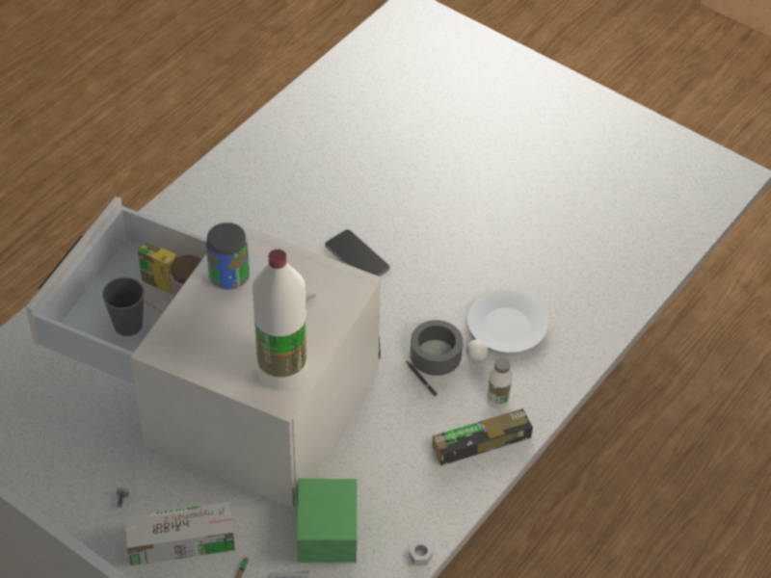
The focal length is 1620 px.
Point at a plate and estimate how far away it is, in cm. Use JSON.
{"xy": [508, 321], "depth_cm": 330.7}
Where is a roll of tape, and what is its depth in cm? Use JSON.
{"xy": [432, 360], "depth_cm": 318.3}
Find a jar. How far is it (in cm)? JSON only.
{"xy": [227, 255], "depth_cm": 291.5}
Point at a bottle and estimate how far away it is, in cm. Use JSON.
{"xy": [499, 383], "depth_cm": 310.7}
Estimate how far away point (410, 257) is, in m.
3.418
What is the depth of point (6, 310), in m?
4.110
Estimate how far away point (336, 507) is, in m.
2.922
